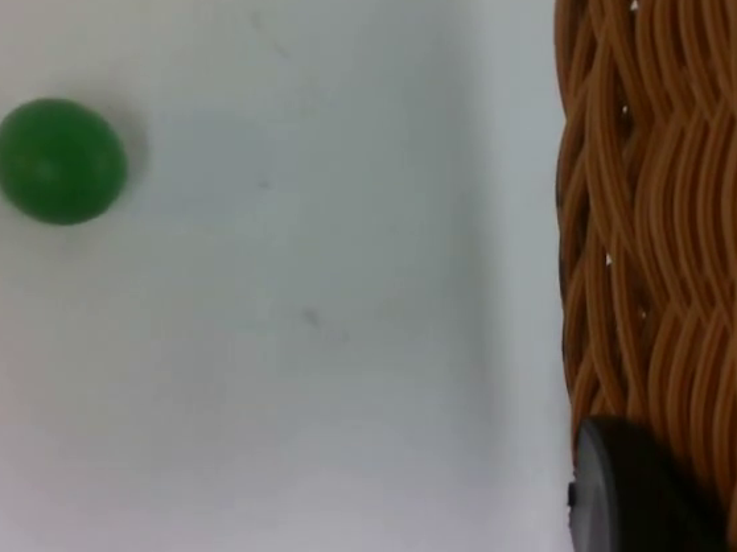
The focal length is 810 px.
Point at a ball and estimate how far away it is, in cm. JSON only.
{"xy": [57, 161], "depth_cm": 26.7}
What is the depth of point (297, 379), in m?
0.333
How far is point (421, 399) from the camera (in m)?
0.355
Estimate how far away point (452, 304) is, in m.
0.366
